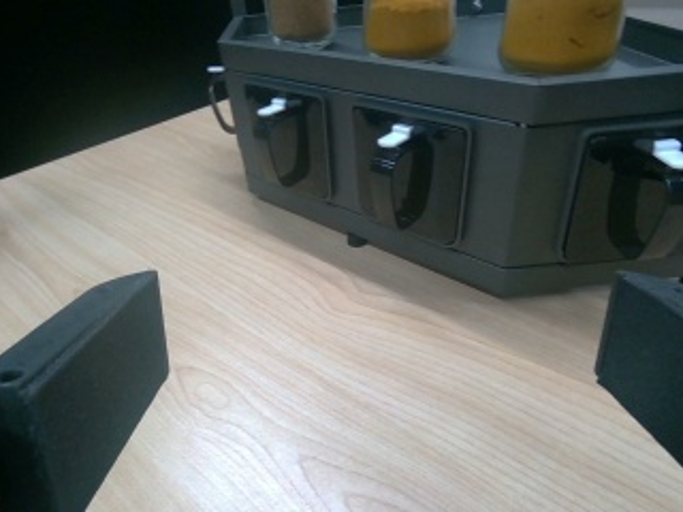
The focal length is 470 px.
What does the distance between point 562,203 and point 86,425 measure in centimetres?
27.9

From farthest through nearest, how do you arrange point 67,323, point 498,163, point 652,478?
1. point 498,163
2. point 652,478
3. point 67,323

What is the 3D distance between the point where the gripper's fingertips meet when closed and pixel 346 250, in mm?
273

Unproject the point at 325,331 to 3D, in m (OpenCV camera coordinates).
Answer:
(-0.010, 0.050, 0.307)

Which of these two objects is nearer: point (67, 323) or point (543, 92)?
point (67, 323)

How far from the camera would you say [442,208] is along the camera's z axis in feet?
1.003

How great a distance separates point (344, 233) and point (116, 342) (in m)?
0.332

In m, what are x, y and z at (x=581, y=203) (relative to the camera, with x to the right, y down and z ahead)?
(0.143, -0.031, 0.276)

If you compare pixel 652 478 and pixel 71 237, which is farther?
pixel 71 237

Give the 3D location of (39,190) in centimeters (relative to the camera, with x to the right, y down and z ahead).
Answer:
(-34.1, -7.4, 52.1)

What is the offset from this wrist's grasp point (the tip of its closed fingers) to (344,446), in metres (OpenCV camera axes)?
(-0.007, 0.091, 0.125)

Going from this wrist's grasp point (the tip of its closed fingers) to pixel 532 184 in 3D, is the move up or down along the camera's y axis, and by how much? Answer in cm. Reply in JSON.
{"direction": "up", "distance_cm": 4.8}

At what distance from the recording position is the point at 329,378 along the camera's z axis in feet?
0.899

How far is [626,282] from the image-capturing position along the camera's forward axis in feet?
0.290

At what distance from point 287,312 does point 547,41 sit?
23.8 cm

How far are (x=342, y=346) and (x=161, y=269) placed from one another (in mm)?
175

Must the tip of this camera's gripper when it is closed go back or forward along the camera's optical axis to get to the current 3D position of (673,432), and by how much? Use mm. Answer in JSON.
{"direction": "back", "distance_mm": 33}

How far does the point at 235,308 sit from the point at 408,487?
172 mm

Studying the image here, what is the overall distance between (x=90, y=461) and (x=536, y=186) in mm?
264

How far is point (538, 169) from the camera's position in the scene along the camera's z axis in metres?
0.266

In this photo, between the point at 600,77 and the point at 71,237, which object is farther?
the point at 71,237

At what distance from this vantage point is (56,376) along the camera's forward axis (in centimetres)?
6.3

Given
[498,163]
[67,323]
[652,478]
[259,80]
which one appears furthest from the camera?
[259,80]

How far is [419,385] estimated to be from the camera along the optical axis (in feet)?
0.873

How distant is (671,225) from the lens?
0.248 meters

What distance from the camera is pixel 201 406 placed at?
0.862 ft

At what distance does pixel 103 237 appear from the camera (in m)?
0.418
